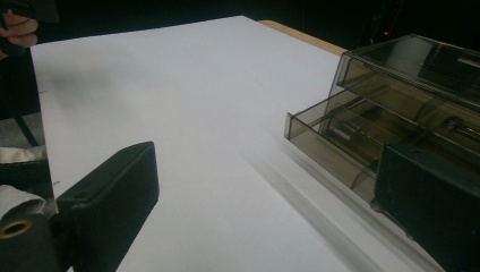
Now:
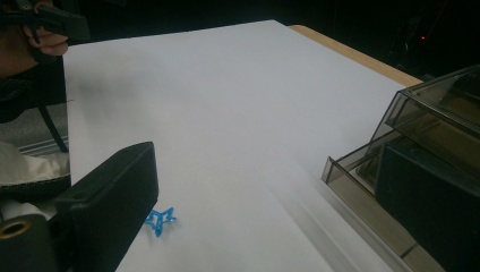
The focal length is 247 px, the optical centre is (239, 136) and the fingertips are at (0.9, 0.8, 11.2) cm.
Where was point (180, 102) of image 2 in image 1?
[155, 89]
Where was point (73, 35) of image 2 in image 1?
[41, 17]
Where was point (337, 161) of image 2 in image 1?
[296, 115]
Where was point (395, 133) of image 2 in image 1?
[347, 92]
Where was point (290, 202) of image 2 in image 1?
[259, 162]
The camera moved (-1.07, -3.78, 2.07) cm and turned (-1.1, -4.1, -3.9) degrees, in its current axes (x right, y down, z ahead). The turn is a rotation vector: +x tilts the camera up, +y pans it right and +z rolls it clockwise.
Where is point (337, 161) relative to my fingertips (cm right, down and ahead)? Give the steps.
Match in image 1: (296, 115)
Lens distortion: small
With the camera's turn undone = (296, 115) rotated by (1.1, 4.1, 3.9) degrees = (317, 114)
Disparity in y = 114 − 161 = -47 px
Pixels from centre = 114 − 136 = -22 px
Depth = (focal length × move down − pixels from centre × move ahead) / disparity = (247 × (-3.78) − (-22) × 2.07) / (-47) = (-933.66 − (-45.54)) / (-47) = -888.12 / (-47) = 18.9 cm
Right of the camera = (x − centre x) × depth / focal length = (337 − 239) × 18.9 / 247 = 7.5 cm
Down from the camera = (y − centre y) × depth / focal length = (161 − 136) × 18.9 / 247 = 1.9 cm
Offset = (right, down, depth) − fingertips = (7.5, 1.9, 18.9) − (0.9, 0.8, 11.2) = (6.6, 1.1, 7.7) cm
Would the fingertips close on that exact spot? no
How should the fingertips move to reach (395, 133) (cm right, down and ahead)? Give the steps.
Match in image 1: (347, 92)
Lens distortion: small
With the camera's turn undone = (347, 92) rotated by (1.1, 4.1, 3.9) degrees = (372, 94)
Disparity in y = 94 − 133 = -39 px
Pixels from centre = 94 − 136 = -42 px
Depth = (focal length × move down − pixels from centre × move ahead) / disparity = (247 × (-3.78) − (-42) × 2.07) / (-39) = (-933.66 − (-86.94)) / (-39) = -846.72 / (-39) = 21.7 cm
Right of the camera ≈ 13.9 cm
Down from the camera ≈ -0.3 cm
Offset = (right, down, depth) − fingertips = (13.9, -0.3, 21.7) − (0.9, 0.8, 11.2) = (13.0, -1.1, 10.5) cm
Would the fingertips close on that exact spot? no
